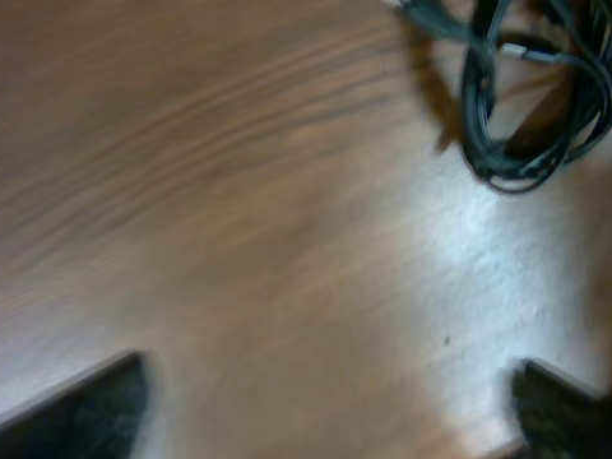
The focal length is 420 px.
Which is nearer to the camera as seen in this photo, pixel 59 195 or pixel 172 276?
pixel 59 195

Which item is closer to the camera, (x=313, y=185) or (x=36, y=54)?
(x=36, y=54)

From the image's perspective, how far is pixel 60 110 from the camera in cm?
17.1

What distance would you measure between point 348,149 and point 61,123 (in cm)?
12.2

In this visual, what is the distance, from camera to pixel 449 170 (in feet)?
0.719

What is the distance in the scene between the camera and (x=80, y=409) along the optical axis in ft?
0.237

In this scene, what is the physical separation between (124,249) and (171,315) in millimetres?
42

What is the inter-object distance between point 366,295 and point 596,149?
0.542 feet

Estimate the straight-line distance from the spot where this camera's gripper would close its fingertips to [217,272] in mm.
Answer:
128

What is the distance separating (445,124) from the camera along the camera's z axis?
0.685 feet

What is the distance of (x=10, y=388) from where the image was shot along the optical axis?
0.211 meters

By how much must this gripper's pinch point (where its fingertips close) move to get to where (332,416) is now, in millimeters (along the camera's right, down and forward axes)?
(10, 88, 173)

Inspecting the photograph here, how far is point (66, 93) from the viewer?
0.170 m

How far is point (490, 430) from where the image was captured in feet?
1.026

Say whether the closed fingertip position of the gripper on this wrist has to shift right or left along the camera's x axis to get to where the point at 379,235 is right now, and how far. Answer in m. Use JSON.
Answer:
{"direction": "right", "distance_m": 0.033}

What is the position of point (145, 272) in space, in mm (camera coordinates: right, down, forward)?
(-76, 20, 204)

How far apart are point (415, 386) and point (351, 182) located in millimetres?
155

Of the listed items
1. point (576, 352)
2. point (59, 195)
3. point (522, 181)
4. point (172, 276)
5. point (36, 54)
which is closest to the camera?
point (36, 54)

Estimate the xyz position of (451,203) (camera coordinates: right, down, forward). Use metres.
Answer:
(0.082, -0.015, 0.227)

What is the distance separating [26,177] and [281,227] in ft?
0.358

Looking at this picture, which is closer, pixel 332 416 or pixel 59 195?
pixel 59 195

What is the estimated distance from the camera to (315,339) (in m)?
0.242

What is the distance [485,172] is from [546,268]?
9.3cm

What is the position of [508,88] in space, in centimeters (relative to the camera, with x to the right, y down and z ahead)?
(10.6, -7.4, 20.8)

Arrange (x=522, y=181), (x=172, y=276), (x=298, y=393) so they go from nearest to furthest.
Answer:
1. (x=172, y=276)
2. (x=522, y=181)
3. (x=298, y=393)

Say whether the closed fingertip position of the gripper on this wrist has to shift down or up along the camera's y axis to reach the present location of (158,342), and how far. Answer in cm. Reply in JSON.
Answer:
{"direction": "down", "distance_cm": 2.4}

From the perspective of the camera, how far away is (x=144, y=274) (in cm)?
20.5
